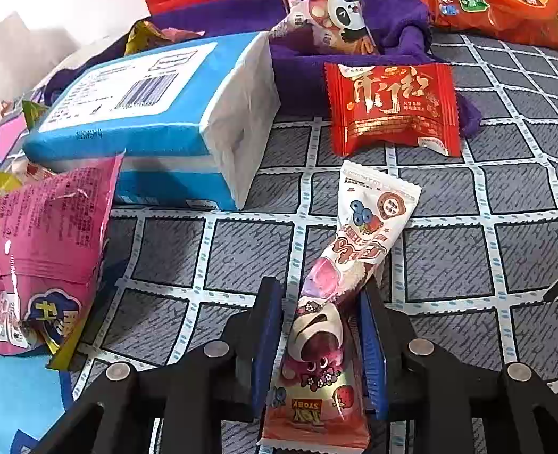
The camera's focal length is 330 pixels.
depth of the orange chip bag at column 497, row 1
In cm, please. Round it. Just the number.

20

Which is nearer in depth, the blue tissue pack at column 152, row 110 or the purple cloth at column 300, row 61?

blue tissue pack

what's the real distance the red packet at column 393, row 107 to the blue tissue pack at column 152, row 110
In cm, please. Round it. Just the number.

12

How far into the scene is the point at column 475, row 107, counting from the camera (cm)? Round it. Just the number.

17

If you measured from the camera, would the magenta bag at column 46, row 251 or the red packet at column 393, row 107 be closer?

magenta bag

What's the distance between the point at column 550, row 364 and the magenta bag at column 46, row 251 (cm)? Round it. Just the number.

20

